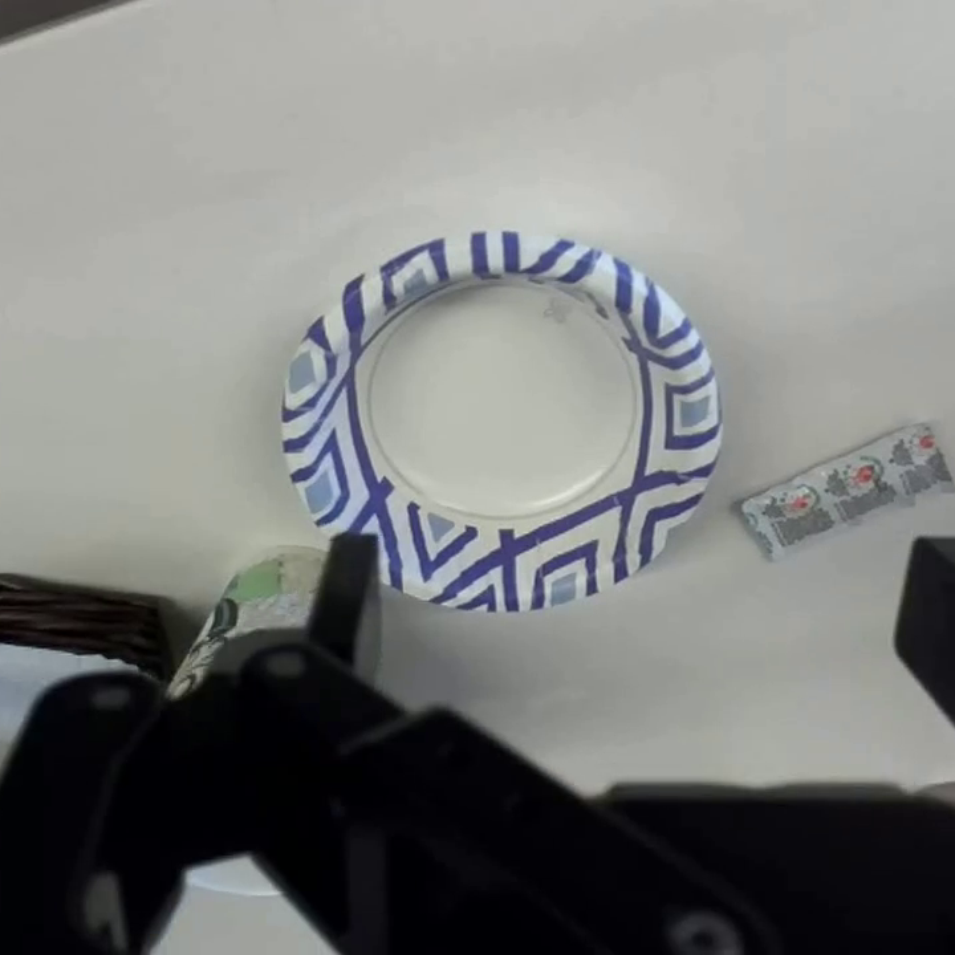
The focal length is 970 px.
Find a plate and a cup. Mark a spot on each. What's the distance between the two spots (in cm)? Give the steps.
Plate: pixel (503, 397), depth ≈ 35.7 cm
Cup: pixel (269, 584), depth ≈ 37.9 cm
Difference in the image plane ≈ 11.4 cm
Depth difference = 37.9 - 35.7 = 2.2 cm
Total distance = √(difference in the image plane² + depth difference²) = √(11.4² + 2.2²) = 11.6 cm
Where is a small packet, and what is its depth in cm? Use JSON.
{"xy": [848, 487], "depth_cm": 37.0}
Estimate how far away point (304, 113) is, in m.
0.31
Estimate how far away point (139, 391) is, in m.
0.37
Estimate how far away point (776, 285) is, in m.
0.33
